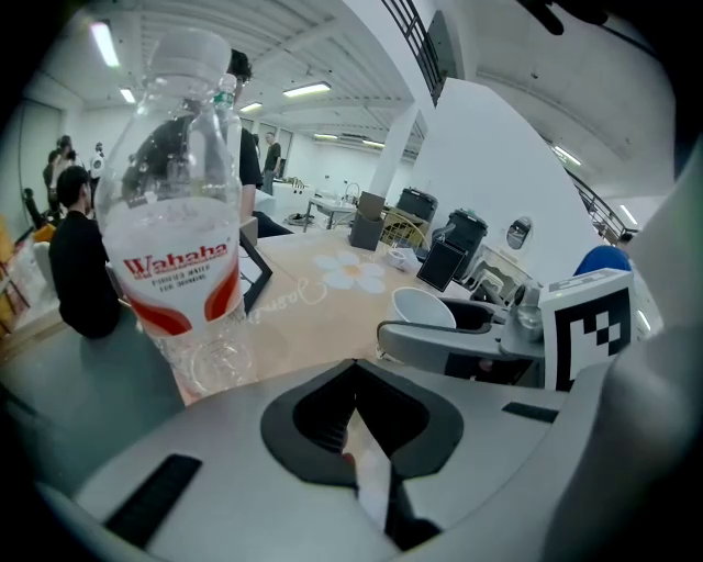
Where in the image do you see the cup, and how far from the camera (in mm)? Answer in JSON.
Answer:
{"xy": [423, 310], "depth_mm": 185}

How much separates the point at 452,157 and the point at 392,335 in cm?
341.0

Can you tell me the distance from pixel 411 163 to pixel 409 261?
489.1cm

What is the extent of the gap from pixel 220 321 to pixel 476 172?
3.421 m

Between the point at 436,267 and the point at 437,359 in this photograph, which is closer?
the point at 437,359

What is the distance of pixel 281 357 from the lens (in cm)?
16.4

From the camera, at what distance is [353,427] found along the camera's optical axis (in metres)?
0.123

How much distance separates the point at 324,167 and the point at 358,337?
575.6 centimetres

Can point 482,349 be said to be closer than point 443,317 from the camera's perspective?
Yes

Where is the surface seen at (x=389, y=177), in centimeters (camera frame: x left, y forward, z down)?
(-55.2, 226.9, -158.0)

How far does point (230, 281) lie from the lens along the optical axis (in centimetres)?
6.9

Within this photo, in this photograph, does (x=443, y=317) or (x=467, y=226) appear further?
(x=467, y=226)

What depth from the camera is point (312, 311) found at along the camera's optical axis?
235 millimetres

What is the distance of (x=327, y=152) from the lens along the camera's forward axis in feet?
14.387

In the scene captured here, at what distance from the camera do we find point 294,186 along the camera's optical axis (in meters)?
3.634

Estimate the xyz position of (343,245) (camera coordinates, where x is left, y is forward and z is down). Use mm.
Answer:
(29, 475, -102)

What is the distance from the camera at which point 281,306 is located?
8.79 inches

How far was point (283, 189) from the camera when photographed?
3.297 meters
